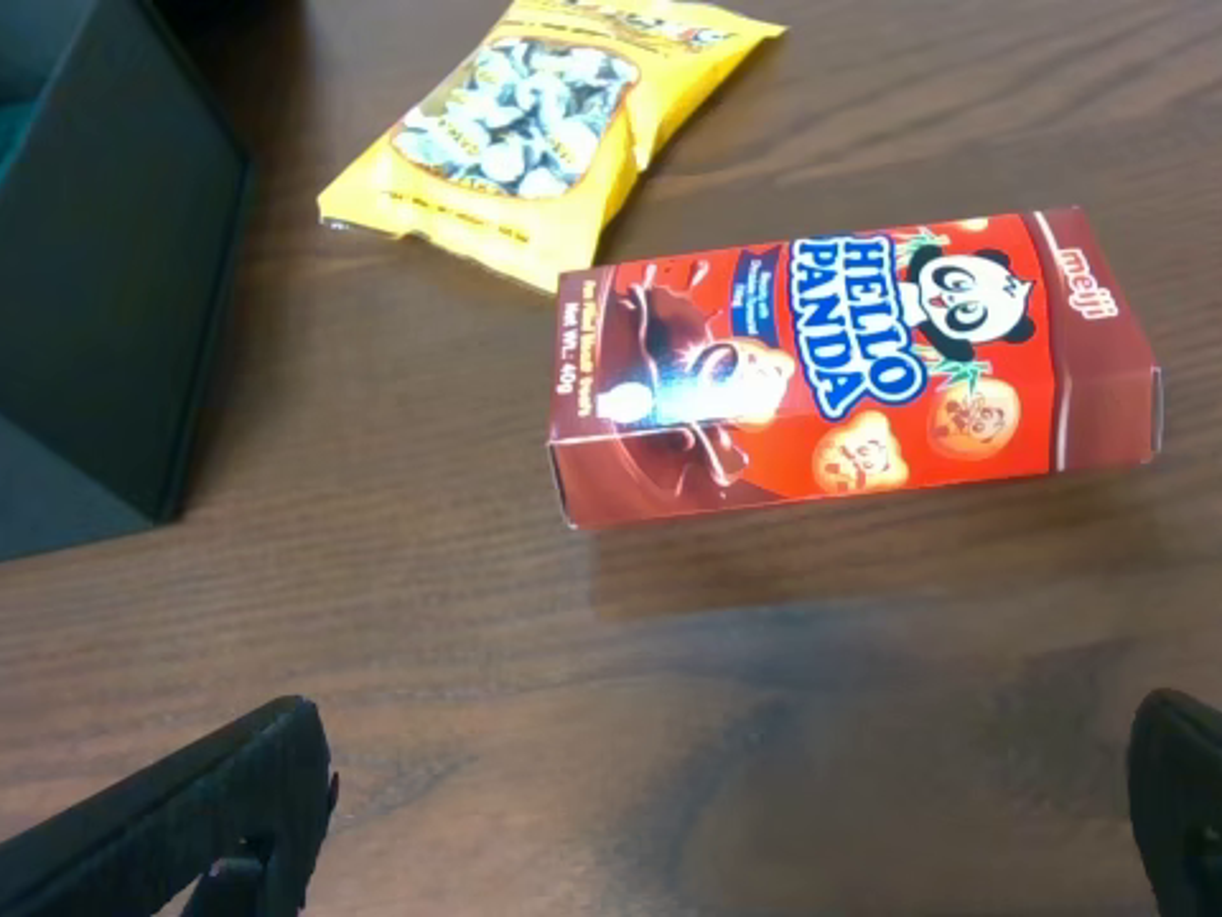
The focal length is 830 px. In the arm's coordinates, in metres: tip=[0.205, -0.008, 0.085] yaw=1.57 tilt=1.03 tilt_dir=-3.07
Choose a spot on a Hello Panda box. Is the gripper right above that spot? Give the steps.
Hello Panda box: at (902, 357)
Where the gripper would land: (774, 875)
Gap right in the image ≈ 0.036 m
Gap up in the image ≈ 0.102 m
Image right, in the arm's axes = (cos(yaw), sin(yaw)) = (cos(1.57), sin(1.57)) = (0.001, 1.000)
Image up, in the arm's axes = (-sin(yaw), cos(yaw)) = (-1.000, 0.001)
Move = gap right × image right + gap up × image up = 0.036 × (0.001, 1.000) + 0.102 × (-1.000, 0.001) = (-0.102, 0.036) m
New position = tip + move = (0.205, -0.008) + (-0.102, 0.036) = (0.103, 0.028) m
Length of the move = √((-0.102)² + 0.036²) = 0.108 m
Lined up (within 0.02 m)? 0.108 ≥ 0.02, so no
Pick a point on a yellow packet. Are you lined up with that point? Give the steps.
Yellow packet: at (500, 174)
Where the gripper would land: (774, 875)
Gap right in the image ≈ -0.084 m
Gap up in the image ≈ 0.211 m
Image right, in the arm's axes = (cos(yaw), sin(yaw)) = (cos(1.57), sin(1.57)) = (0.001, 1.000)
Image up, in the arm's axes = (-sin(yaw), cos(yaw)) = (-1.000, 0.001)
Move = gap right × image right + gap up × image up = -0.084 × (0.001, 1.000) + 0.211 × (-1.000, 0.001) = (-0.211, -0.084) m
New position = tip + move = (0.205, -0.008) + (-0.211, -0.084) = (-0.006, -0.092) m
Length of the move = √((-0.211)² + (-0.084)²) = 0.227 m
Lined up (within 0.02 m)? 0.227 ≥ 0.02, so no
